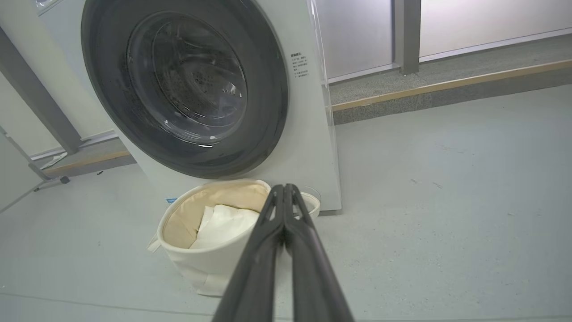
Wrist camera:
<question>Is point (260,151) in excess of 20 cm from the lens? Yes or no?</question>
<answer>yes</answer>
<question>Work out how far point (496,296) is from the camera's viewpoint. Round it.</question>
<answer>The estimated depth of point (496,296) from the camera is 41 cm.</answer>
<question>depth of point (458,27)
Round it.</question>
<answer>The depth of point (458,27) is 108 cm.</answer>
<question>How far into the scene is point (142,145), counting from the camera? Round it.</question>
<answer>The camera is separated from point (142,145) by 58 cm.</answer>
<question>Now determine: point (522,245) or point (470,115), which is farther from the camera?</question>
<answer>Between point (522,245) and point (470,115), the object deeper in the scene is point (470,115).</answer>
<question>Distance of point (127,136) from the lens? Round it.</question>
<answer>The photo places point (127,136) at a depth of 57 cm.</answer>
